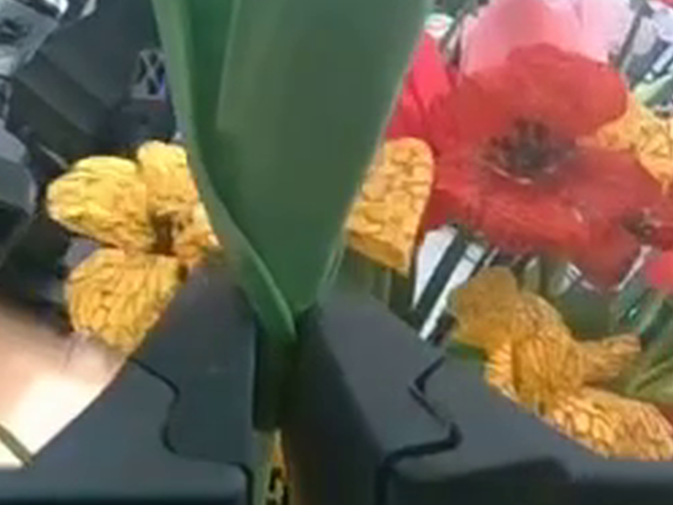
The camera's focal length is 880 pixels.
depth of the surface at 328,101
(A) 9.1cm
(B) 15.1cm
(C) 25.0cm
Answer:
A
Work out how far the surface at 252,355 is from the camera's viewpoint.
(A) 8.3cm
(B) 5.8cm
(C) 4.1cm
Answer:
A
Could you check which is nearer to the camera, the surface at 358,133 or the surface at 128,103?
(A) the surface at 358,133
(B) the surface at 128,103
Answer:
A
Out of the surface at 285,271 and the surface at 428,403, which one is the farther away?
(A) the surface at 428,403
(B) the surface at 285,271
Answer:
B
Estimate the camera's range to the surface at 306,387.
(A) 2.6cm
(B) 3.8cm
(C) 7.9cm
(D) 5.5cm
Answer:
C
